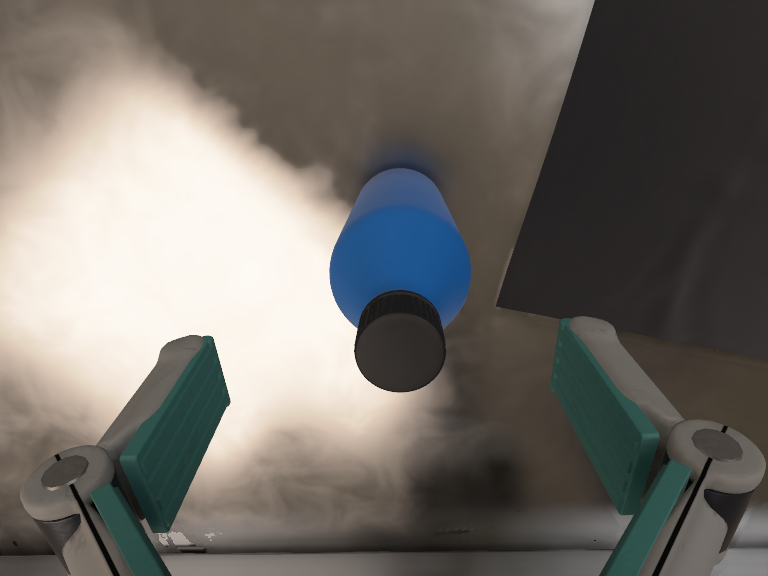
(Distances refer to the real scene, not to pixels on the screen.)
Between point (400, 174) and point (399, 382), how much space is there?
185 millimetres

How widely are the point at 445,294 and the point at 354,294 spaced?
0.037 m

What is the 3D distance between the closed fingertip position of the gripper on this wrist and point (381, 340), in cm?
1.3

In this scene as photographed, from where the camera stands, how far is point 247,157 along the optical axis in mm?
342

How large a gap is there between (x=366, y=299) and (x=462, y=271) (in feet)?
0.159

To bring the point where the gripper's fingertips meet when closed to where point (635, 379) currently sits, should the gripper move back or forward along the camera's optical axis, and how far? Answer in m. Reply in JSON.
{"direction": "back", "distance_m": 0.032}

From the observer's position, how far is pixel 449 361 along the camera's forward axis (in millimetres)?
399

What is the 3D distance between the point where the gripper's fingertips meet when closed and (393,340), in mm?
13

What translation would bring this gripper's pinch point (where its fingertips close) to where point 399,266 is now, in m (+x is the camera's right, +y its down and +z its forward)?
(0.005, -0.029, 0.046)

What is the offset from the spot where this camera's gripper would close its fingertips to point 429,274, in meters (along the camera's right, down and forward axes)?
(0.017, -0.026, 0.048)

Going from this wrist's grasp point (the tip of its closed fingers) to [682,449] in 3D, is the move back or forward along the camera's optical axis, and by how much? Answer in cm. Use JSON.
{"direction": "back", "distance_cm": 5.0}

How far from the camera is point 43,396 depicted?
1.399ft

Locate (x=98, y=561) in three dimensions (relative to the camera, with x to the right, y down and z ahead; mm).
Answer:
(-48, 46, 78)

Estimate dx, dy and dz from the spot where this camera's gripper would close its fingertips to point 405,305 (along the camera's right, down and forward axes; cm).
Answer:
(0.6, -1.5, 1.4)

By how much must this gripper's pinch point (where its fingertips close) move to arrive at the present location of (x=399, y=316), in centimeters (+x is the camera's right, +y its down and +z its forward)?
(0.4, -1.2, 0.9)

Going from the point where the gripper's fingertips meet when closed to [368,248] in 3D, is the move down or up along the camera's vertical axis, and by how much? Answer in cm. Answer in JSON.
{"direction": "up", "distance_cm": 3.7}

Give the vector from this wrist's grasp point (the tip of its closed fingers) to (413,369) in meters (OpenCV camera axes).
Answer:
(0.009, 0.006, 0.016)

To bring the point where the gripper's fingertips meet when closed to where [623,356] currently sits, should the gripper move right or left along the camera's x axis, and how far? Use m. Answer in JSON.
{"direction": "right", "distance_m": 0.057}

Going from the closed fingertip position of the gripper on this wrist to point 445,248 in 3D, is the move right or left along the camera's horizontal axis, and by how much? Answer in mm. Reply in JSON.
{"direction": "right", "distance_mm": 25}

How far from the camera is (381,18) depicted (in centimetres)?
30.7
